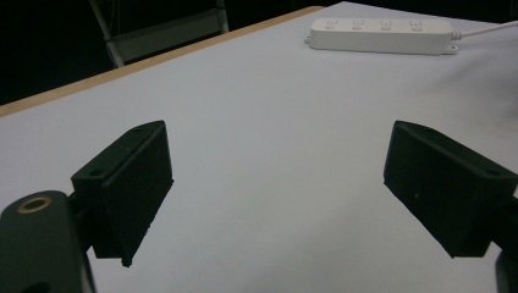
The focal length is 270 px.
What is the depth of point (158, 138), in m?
0.092
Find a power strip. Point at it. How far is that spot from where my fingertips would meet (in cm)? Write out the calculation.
Where the fingertips would meet: pixel (282, 151), depth ≈ 11.2 cm
Power strip: pixel (364, 34), depth ≈ 40.4 cm
Ahead = object depth − fingertip depth = 40.4 − 11.2 = 29.2 cm
Right of the fingertips ≈ 15.2 cm
Down from the fingertips ≈ -17.4 cm
Distance = √(ahead² + right² + down²) = √(29.2² + 15.2² + (-17.4)²) = 37.2 cm
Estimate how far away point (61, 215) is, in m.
0.061
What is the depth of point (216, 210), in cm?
21.5
